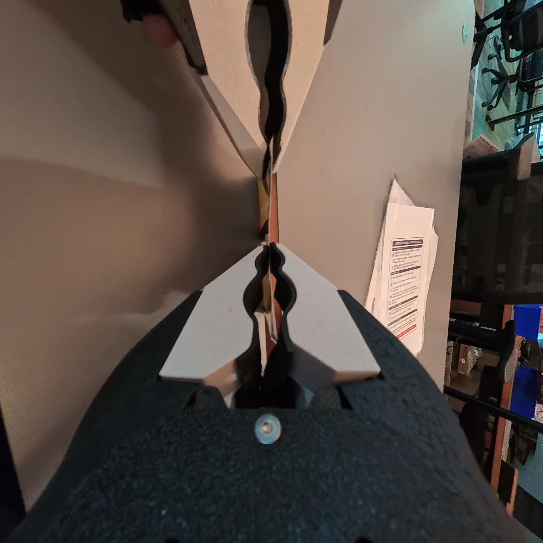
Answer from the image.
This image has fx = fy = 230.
Who's closer to the camera, pixel (x=202, y=390) or pixel (x=92, y=335)?
Closer: pixel (x=202, y=390)
Can you tell if pixel (x=306, y=540) is closer to the camera than pixel (x=540, y=490)?
yes
Let me check the distance from pixel (x=506, y=206) to pixel (x=202, y=390). Round it.
That's roughly 103 centimeters.
Pixel (x=32, y=119) — depth? Round it.
I'd say 11 centimeters.
Out of pixel (x=50, y=164) and pixel (x=506, y=206), which one is the farther away?
Pixel (x=506, y=206) sits farther back.
distance from pixel (x=92, y=335) to pixel (x=306, y=540)? Round it.
They're about 14 centimeters apart.
